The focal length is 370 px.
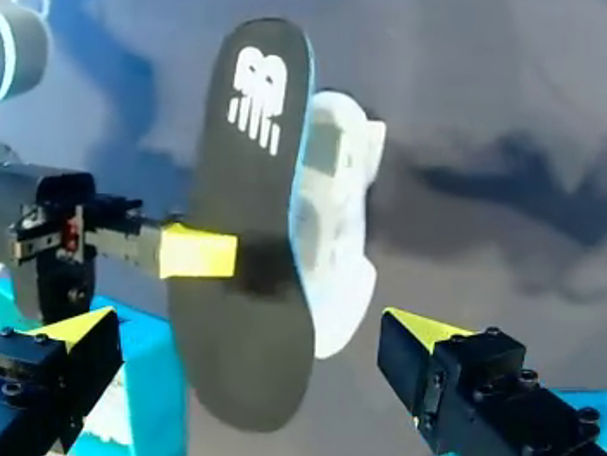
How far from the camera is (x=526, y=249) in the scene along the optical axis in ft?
1.21

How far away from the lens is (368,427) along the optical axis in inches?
17.75

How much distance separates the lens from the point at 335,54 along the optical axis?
0.40m

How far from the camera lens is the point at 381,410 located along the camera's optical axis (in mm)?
443

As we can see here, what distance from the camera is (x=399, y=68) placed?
385 millimetres

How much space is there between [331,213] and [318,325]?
0.406 ft

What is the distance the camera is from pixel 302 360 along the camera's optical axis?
202 mm

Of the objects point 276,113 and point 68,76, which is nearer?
point 276,113

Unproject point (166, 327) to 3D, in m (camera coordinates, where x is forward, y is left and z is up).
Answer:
(0.503, 0.198, -0.153)

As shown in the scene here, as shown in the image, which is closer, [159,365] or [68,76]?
[159,365]

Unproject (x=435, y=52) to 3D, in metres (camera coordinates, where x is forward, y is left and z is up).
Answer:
(0.370, -0.160, 0.195)

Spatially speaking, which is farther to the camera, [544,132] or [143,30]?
[143,30]

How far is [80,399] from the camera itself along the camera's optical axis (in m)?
0.07

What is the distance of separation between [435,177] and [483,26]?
192 mm

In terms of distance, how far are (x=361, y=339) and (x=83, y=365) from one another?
0.40 meters

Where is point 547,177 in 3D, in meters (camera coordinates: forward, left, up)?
(0.352, -0.286, 0.046)

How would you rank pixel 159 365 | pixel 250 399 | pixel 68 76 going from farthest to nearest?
pixel 68 76, pixel 159 365, pixel 250 399

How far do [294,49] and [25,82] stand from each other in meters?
0.27

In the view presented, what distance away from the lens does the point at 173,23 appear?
45.6cm

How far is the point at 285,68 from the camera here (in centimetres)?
18.3

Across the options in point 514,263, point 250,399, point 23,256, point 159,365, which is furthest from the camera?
point 159,365

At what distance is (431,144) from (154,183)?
0.38m

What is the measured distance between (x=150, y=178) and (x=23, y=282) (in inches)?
13.46
